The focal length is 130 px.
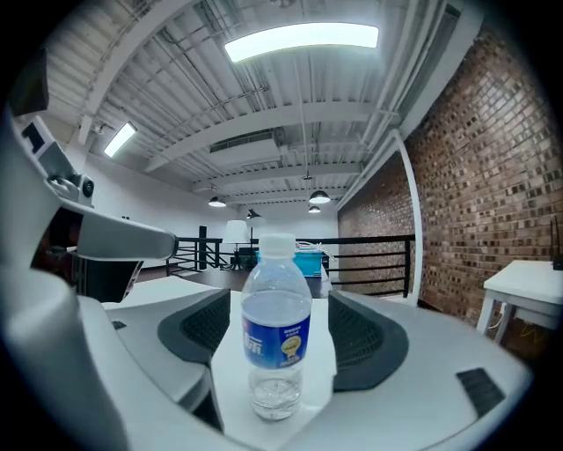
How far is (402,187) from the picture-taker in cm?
156.8

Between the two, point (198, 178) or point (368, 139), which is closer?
point (368, 139)

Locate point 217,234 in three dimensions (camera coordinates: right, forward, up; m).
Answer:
(-2.559, 5.059, -0.424)

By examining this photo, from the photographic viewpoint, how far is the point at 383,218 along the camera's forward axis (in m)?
2.14

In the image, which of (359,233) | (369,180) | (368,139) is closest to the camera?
(368,139)

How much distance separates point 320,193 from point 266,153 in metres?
1.39

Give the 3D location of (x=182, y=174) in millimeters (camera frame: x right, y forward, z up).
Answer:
(-2955, 3315, 1484)

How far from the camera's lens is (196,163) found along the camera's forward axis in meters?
2.89

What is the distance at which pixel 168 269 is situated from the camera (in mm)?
2094

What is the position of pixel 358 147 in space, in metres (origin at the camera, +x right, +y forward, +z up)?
(1.649, 2.361, 1.634)

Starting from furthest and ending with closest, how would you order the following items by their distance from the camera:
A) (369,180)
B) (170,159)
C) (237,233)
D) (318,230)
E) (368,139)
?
(318,230)
(369,180)
(170,159)
(368,139)
(237,233)

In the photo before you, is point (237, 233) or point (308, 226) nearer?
point (237, 233)

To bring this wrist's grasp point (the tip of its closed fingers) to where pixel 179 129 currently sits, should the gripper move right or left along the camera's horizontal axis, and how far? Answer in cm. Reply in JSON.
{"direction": "left", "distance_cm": 180.2}

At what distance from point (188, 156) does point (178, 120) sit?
44.23 inches

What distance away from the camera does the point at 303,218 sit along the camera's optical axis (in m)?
5.12

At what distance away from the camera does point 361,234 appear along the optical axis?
3.17 meters

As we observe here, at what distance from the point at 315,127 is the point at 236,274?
2.49m

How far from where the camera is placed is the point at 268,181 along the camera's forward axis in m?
4.13

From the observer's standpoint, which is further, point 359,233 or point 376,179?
point 359,233

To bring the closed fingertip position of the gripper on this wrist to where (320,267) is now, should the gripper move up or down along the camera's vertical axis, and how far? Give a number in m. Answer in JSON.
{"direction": "down", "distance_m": 0.182}

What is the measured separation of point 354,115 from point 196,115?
2.37 meters

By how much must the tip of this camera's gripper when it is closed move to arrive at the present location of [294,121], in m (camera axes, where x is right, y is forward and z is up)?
(0.196, 1.511, 1.514)

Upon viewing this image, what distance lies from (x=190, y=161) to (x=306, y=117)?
2889mm

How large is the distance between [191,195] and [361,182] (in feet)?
16.65

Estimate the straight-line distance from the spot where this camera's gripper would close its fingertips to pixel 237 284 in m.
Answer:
0.63

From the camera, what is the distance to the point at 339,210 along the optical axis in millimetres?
5036

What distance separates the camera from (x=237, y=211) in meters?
6.06
